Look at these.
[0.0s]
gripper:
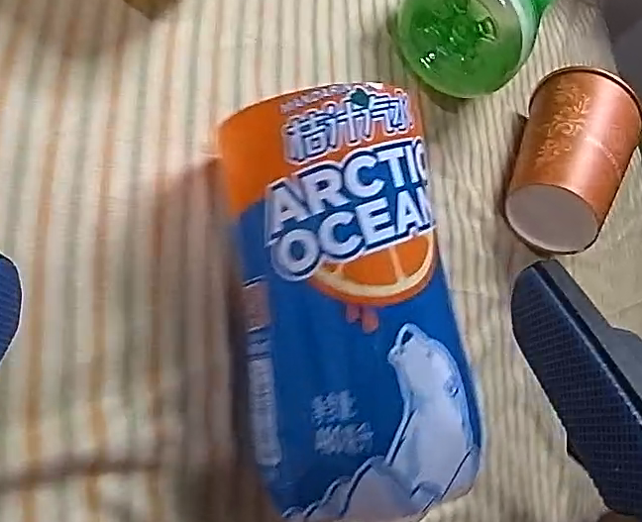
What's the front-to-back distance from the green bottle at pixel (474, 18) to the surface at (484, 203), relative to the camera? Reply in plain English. My estimate is 0.047 m.
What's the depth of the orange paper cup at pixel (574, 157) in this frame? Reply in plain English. Looks like 0.283 m.
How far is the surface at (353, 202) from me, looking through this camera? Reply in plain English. About 0.163 m.
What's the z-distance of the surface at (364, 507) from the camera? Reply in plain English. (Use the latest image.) 0.153 m, roughly.
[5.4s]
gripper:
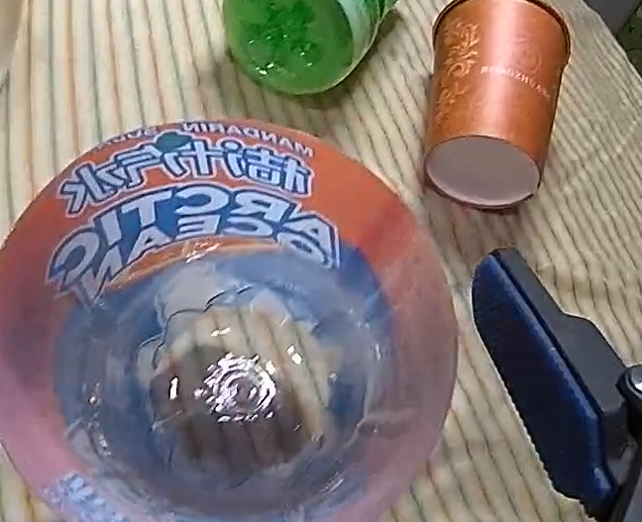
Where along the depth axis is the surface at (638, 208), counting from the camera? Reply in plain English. Roughly 0.324 m from the viewpoint.
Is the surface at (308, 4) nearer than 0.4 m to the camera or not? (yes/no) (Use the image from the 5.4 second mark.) Yes
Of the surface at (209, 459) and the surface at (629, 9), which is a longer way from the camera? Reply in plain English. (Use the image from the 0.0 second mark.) It would be the surface at (629, 9).
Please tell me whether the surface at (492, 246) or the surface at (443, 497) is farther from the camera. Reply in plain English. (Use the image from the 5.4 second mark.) Farther: the surface at (492, 246)
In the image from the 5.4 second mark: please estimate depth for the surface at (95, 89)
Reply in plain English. Roughly 0.238 m.
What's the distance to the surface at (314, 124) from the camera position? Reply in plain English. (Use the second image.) Approximately 0.272 m.
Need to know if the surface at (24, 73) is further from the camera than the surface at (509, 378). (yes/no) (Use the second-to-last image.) No
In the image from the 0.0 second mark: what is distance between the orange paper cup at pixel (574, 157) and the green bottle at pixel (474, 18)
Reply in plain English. Roughly 0.086 m.
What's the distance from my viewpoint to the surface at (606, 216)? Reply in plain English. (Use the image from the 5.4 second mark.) The surface at (606, 216) sits about 0.311 m away.
